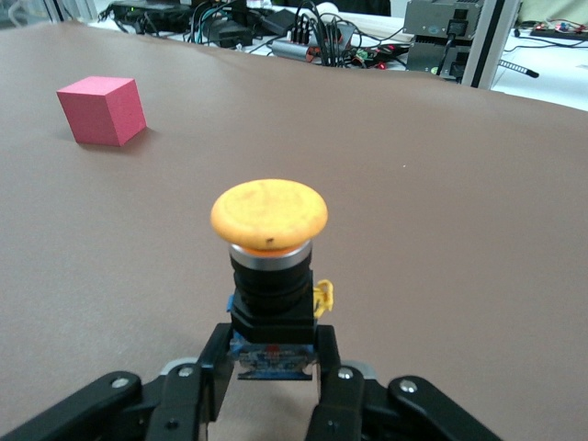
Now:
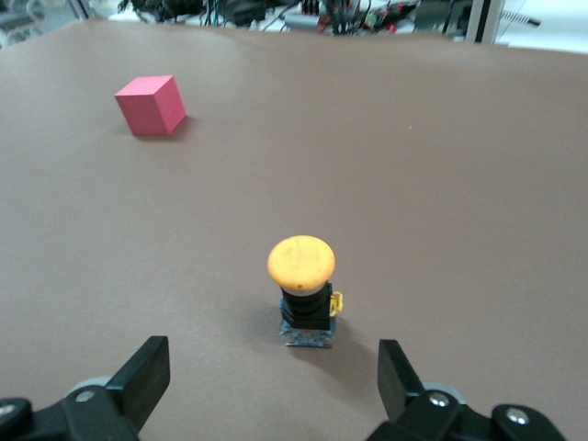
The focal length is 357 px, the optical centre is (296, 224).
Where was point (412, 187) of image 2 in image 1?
[410, 236]
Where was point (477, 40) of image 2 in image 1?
[473, 85]
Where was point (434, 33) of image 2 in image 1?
[427, 74]
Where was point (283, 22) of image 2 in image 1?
[270, 49]
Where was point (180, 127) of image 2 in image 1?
[136, 139]
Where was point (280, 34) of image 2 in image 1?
[266, 58]
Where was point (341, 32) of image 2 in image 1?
[330, 64]
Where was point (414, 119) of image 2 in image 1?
[409, 157]
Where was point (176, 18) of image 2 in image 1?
[158, 33]
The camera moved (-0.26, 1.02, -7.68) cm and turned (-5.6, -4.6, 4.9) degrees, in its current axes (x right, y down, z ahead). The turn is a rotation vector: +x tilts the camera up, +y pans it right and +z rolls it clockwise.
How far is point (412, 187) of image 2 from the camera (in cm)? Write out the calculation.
Same point in image 1: (410, 236)
Lens distortion: small
Corrected for the turn = (410, 236) rotated by (5.6, 4.6, -4.9) degrees = (442, 190)
Disparity in x = 442 - 412 = 30 px
Pixels from centre = 442 - 296 = 146 px
Depth = (focal length * move right - pixels from centre * move ahead) / disparity = (357 * (-0.26) - 146 * (-7.68)) / 30 = (-92.82 - (-1121.28)) / 30 = 1028.46 / 30 = 34.3 cm
